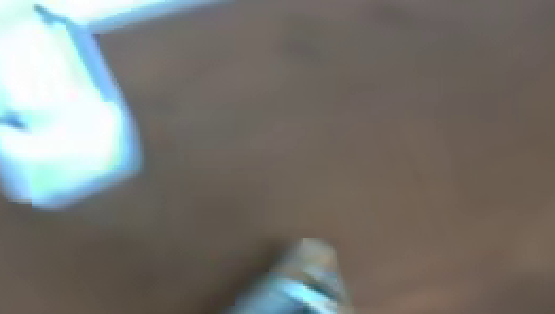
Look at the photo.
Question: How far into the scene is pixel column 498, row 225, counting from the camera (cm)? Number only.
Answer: 54.6

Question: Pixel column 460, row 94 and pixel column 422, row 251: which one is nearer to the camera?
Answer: pixel column 422, row 251

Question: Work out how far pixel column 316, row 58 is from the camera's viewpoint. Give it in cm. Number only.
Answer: 63.0

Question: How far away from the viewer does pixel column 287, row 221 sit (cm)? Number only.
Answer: 52.5

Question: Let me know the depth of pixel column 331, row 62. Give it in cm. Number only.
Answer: 63.0

